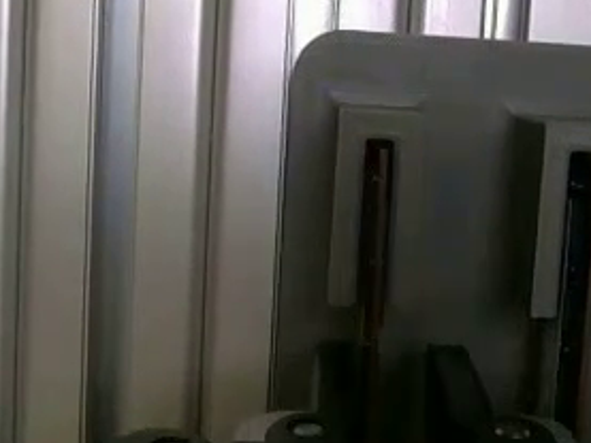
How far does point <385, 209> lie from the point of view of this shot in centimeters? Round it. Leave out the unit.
16
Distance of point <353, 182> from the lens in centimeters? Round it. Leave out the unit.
16
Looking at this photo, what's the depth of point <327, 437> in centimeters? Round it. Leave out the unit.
12
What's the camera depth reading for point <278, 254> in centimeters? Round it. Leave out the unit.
18
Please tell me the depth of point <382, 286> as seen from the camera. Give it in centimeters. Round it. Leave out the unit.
16
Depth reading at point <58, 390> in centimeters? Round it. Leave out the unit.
19
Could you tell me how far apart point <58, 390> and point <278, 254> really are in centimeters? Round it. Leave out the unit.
6
